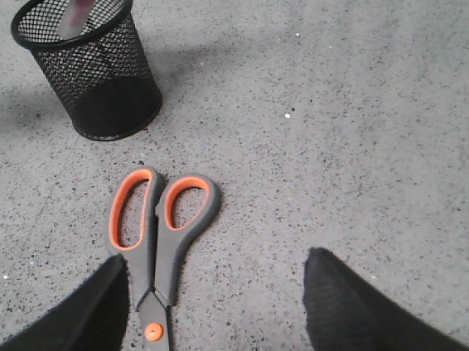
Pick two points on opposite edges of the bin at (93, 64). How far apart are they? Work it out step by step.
True size ~ 7.5 cm
Edges: (45, 75), (142, 46)
Size in pixels = sqrt((142 - 45)**2 + (75 - 46)**2) = 101 px
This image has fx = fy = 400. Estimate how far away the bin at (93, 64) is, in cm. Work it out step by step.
Depth = focal length * true size / size in pixels = 400 * 7.5 / 101 = 29.7 cm
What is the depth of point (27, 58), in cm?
45.2
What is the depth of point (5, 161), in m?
0.350
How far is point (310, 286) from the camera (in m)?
0.109
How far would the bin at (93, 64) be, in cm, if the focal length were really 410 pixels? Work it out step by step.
Depth = focal length * true size / size in pixels = 410 * 7.5 / 101 = 30.4 cm
